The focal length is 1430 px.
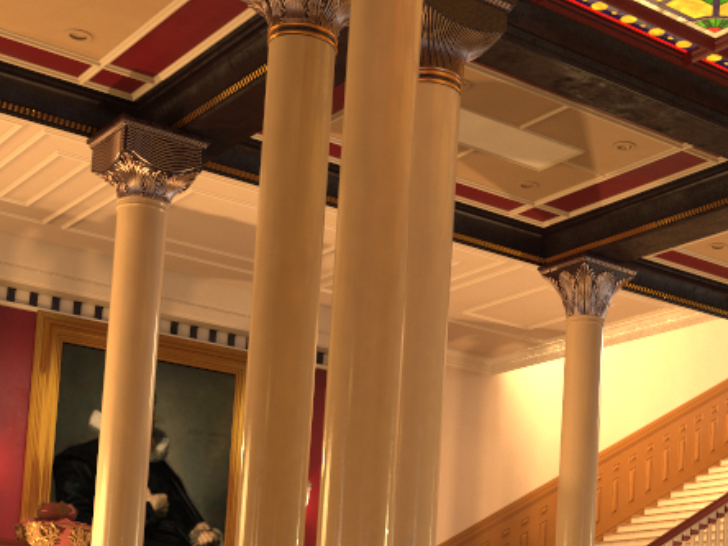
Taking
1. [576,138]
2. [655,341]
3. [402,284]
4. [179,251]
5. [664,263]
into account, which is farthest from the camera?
[655,341]

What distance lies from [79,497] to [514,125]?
671 cm

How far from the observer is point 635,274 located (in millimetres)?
13176

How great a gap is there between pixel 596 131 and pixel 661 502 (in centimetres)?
1004

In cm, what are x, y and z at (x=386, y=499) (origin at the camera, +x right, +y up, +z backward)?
(10, -104, -665)

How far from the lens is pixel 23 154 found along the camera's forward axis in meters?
13.0

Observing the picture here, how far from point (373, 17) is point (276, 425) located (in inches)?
79.7

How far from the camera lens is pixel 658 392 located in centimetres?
2037

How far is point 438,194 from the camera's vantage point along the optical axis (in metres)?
8.23

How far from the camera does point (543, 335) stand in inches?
686

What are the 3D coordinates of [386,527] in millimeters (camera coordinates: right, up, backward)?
(104, -1170, -6624)

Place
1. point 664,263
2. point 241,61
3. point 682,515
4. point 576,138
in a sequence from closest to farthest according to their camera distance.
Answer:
1. point 241,61
2. point 576,138
3. point 664,263
4. point 682,515

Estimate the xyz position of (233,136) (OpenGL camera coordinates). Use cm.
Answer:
(-93, 94, -1100)

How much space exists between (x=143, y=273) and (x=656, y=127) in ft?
12.4

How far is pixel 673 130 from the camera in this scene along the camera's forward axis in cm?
1017

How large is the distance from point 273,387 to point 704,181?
5.48 metres

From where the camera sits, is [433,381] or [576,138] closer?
[433,381]

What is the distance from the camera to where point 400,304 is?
694 cm

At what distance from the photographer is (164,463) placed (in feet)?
51.9

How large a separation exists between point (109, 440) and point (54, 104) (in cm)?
248

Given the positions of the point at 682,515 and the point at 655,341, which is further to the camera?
the point at 655,341

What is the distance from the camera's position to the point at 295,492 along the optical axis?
7346 mm

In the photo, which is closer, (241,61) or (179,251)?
(241,61)
